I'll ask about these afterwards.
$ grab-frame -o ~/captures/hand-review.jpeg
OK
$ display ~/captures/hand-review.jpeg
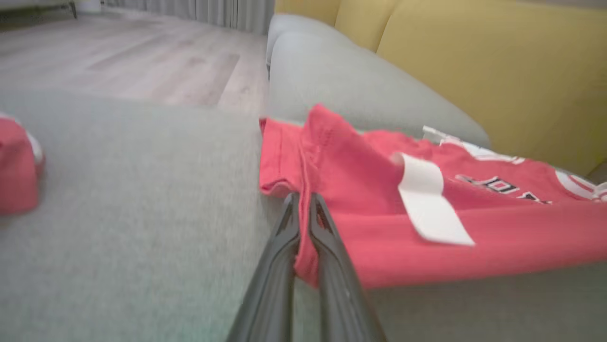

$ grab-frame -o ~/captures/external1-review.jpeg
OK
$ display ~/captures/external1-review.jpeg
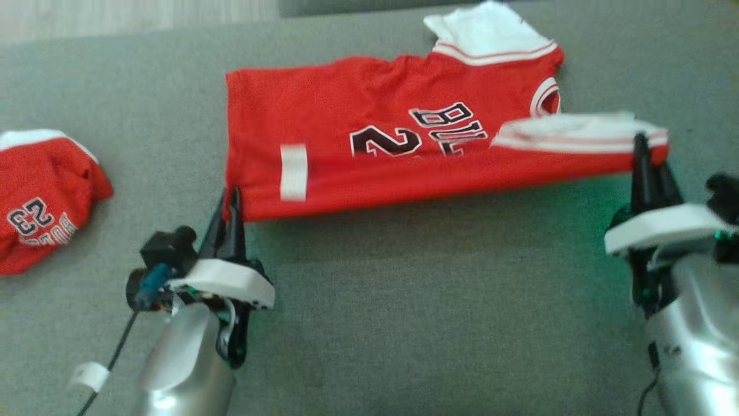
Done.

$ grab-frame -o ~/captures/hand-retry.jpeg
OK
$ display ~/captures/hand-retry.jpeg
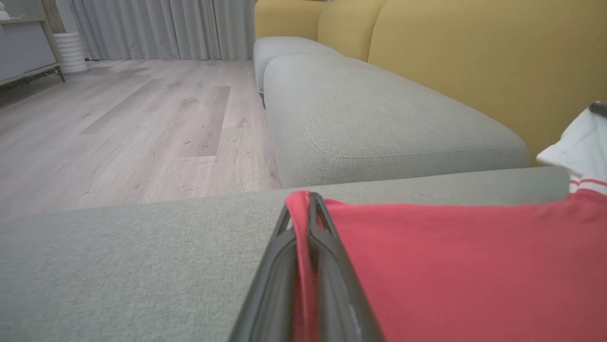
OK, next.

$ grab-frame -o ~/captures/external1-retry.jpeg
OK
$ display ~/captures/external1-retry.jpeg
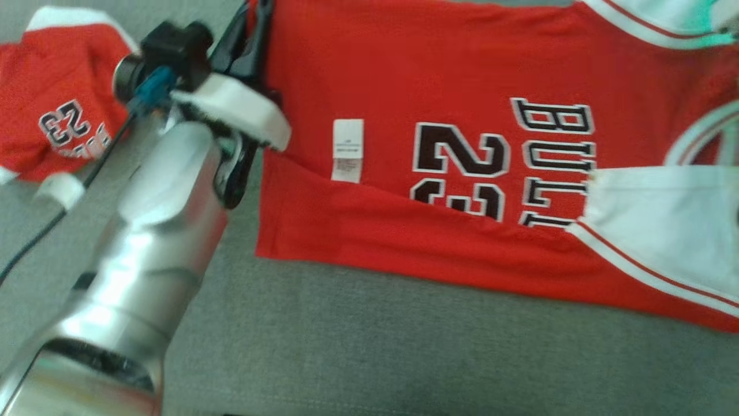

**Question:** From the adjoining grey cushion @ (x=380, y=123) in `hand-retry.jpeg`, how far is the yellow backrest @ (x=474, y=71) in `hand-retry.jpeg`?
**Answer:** about 48.9 cm

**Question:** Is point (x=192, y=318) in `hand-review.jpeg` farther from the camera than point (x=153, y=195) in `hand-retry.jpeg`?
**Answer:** no

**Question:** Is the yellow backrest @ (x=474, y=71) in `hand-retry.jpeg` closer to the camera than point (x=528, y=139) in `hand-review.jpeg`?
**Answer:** no

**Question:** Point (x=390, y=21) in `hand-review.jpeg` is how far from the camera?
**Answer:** about 128.8 cm

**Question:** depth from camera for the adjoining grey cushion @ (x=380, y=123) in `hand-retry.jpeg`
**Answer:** about 50.0 cm

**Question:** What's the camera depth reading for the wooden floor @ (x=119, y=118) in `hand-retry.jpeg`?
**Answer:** about 133.1 cm

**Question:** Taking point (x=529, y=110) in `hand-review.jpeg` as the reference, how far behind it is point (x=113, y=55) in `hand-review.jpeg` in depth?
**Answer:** about 80.6 cm

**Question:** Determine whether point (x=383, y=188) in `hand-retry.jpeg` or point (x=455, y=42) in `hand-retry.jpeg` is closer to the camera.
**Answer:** point (x=383, y=188) in `hand-retry.jpeg`

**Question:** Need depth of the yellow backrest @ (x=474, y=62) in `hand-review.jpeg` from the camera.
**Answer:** about 73.9 cm

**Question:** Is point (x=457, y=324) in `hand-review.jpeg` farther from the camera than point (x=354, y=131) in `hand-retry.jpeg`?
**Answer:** no

